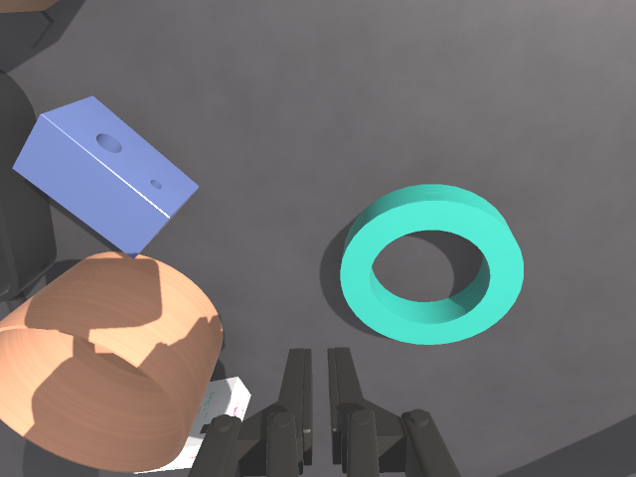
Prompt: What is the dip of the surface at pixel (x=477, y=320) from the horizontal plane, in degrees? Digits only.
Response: 0

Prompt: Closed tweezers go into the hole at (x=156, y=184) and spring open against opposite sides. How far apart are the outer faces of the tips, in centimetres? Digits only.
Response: 0.7

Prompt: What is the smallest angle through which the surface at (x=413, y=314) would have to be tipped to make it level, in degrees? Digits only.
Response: 90

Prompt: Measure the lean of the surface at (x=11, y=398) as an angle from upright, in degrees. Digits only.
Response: 2

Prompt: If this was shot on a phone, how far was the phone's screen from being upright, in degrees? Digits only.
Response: 58

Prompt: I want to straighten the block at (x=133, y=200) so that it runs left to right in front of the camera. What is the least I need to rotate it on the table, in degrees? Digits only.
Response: 44

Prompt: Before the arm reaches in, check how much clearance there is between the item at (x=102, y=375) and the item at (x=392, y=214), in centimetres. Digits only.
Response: 11.5

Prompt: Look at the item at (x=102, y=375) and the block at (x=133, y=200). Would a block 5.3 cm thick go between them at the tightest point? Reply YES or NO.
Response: NO

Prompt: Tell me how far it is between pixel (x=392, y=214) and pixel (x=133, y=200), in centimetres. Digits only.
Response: 15.3

